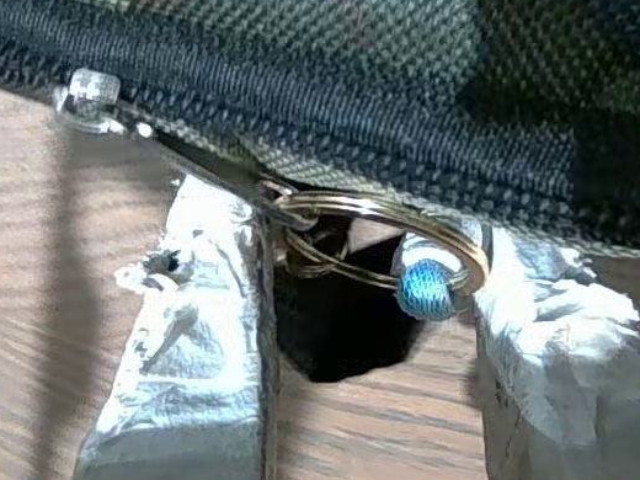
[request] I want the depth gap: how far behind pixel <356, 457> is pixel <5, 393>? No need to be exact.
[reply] approximately 5 cm
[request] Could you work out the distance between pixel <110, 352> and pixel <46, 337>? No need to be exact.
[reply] approximately 3 cm
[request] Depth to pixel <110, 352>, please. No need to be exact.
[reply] approximately 31 cm
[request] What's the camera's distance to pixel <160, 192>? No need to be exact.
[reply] approximately 28 cm
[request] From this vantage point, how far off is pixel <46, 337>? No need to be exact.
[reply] approximately 32 cm
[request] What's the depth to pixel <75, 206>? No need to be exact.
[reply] approximately 29 cm
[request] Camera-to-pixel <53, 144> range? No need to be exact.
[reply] approximately 29 cm
